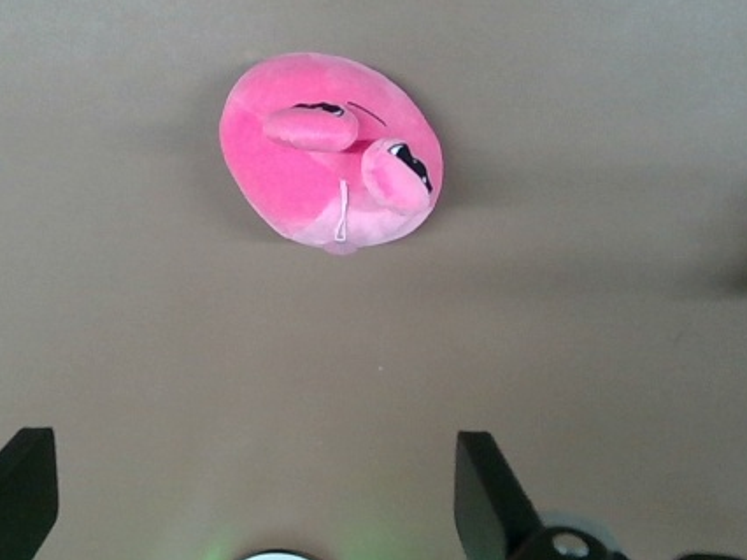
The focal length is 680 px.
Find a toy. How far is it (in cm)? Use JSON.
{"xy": [332, 153], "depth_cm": 47.3}
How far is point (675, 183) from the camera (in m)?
0.591
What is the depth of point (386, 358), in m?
0.647
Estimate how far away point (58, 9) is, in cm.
59.8
